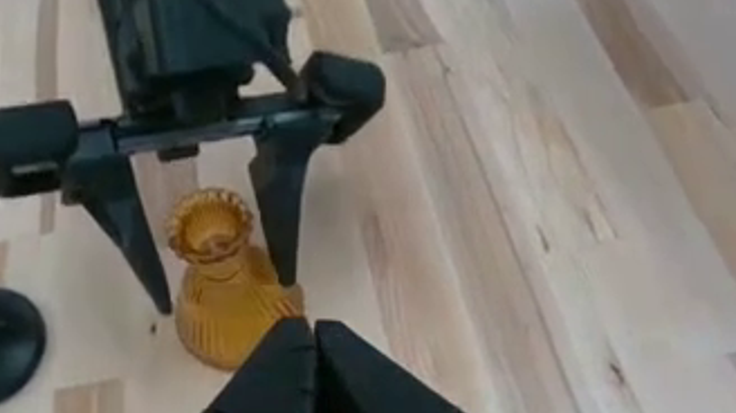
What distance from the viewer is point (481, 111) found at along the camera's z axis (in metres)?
0.461

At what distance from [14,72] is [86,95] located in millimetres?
64

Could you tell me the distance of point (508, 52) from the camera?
488mm

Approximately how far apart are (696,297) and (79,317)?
1.056 feet

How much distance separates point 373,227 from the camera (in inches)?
16.37

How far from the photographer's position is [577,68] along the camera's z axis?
18.87 inches

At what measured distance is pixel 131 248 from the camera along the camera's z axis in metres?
0.303

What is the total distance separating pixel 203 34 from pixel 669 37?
324 mm

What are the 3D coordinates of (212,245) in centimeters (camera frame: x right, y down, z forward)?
(-7.0, 1.8, 32.0)

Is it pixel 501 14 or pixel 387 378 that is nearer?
pixel 387 378

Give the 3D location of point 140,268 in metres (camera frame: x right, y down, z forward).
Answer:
(-0.101, 0.027, 0.309)

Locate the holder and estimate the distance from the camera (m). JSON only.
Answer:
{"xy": [221, 283], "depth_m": 0.341}

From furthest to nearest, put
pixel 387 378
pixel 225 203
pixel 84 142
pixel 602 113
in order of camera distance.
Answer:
pixel 602 113 → pixel 225 203 → pixel 84 142 → pixel 387 378

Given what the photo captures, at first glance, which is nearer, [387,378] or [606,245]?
[387,378]

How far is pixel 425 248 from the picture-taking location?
0.409 m

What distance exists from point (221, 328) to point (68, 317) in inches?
3.87

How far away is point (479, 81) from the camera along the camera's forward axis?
1.559ft

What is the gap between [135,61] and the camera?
0.289m
